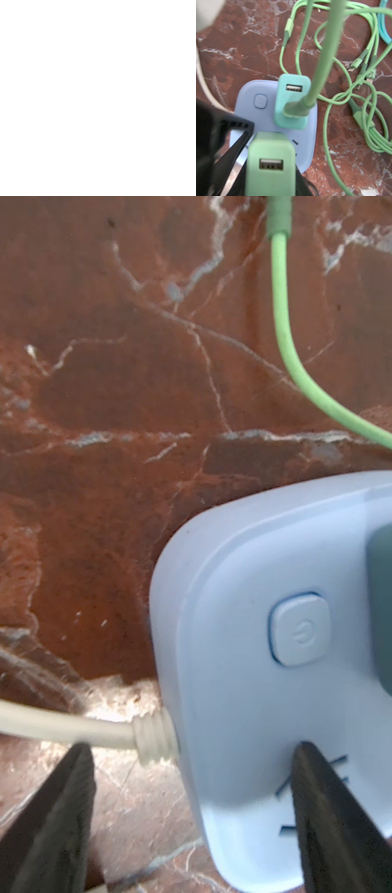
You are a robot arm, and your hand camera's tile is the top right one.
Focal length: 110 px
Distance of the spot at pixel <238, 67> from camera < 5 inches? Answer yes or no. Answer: no
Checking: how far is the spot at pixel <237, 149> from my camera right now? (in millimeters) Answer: about 91 millimeters
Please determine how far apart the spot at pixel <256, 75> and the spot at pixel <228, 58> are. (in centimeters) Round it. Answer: about 5 centimeters
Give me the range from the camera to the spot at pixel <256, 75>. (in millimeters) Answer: about 161 millimeters
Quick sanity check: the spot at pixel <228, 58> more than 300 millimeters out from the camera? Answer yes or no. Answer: no
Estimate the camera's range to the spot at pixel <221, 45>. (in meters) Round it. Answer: about 0.16 meters
